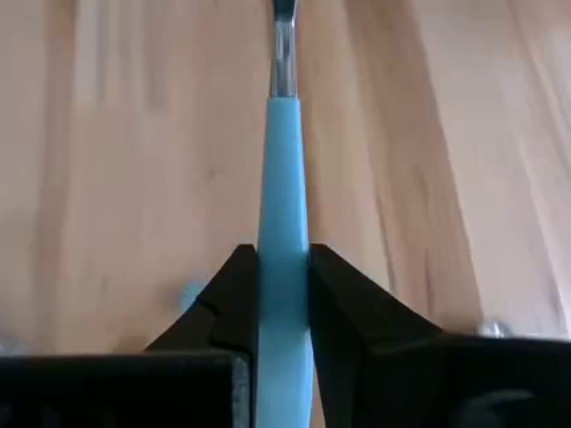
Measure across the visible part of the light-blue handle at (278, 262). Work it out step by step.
True size ≈ 1.0 cm
Edges: (261, 262), (307, 262)
Size in pixels = 307 − 261 = 46 px
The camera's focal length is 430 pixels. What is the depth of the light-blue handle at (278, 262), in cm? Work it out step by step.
Distance from the camera = focal length × true size ÷ size in pixels = 430 × 1.0 ÷ 46 = 9.3 cm
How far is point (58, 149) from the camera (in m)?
0.17
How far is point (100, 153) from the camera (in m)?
0.17
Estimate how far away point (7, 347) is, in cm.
14.5
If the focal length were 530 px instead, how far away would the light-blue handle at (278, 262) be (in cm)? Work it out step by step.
Distance from the camera = focal length × true size ÷ size in pixels = 530 × 1.0 ÷ 46 = 11.5 cm
